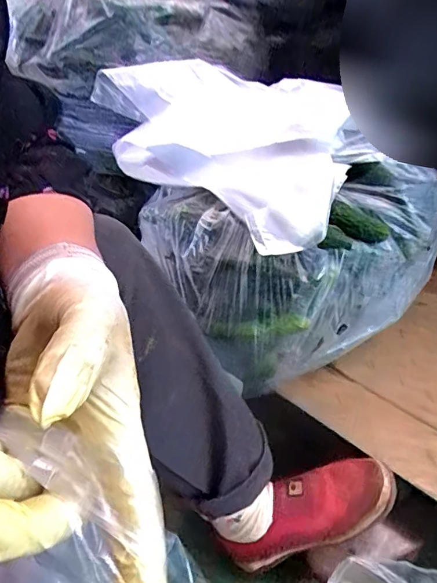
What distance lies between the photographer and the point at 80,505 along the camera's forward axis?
0.193 meters

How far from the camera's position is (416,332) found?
2.320ft

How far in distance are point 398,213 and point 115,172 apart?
1.404ft

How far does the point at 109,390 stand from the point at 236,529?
393 millimetres

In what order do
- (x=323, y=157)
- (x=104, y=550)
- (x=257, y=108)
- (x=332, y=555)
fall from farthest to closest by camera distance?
(x=257, y=108) > (x=332, y=555) > (x=323, y=157) > (x=104, y=550)

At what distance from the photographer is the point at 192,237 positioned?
53.0 cm

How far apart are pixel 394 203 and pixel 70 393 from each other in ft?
1.654

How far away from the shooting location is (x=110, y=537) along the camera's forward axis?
0.604 feet

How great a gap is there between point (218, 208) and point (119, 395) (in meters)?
0.348

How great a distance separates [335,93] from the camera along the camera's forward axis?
0.518 meters

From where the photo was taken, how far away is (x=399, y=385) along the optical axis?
0.633 m

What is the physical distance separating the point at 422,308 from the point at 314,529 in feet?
1.308

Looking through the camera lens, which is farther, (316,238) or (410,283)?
(410,283)

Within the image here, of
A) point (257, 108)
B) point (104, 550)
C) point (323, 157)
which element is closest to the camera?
point (104, 550)

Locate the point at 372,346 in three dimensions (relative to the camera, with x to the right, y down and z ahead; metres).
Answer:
(0.228, 0.081, 0.686)

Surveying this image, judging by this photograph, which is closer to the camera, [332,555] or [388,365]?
[332,555]

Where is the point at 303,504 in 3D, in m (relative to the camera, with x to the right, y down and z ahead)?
(0.096, 0.241, 0.522)

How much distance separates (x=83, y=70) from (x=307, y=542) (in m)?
0.670

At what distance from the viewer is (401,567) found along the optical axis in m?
0.437

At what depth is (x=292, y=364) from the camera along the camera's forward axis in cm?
55.5

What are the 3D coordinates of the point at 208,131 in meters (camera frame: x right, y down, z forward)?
(-0.014, -0.225, 0.651)

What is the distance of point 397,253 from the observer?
57.7 cm

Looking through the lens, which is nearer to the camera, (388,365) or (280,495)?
(280,495)
